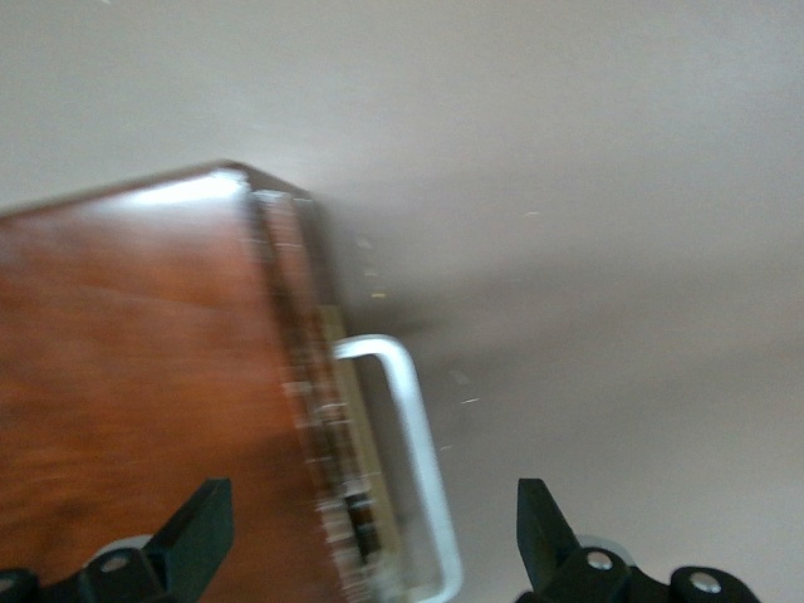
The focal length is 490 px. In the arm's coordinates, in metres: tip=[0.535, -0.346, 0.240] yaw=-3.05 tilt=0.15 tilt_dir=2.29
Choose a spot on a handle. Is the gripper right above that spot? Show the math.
Handle: at (397, 363)
Where the gripper would land: (367, 321)
Gap right in the image: about 0.017 m
Gap up in the image: about 0.001 m
Image right, in the arm's axes = (cos(yaw), sin(yaw)) = (cos(-3.05), sin(-3.05)) = (-0.996, -0.091)
Image up, in the arm's axes = (-sin(yaw), cos(yaw)) = (0.091, -0.996)
Move = gap right * image right + gap up * image up = 0.017 * (-0.996, -0.091) + 0.001 * (0.091, -0.996) = (-0.017, -0.003) m
Target = tip + move = (0.535, -0.346) + (-0.017, -0.003) = (0.518, -0.349) m
Distance to move = sqrt((-0.017)^2 + (-0.003)^2) = 0.017 m
Lined up (within 0.02 m)? 0.017 < 0.02, so yes
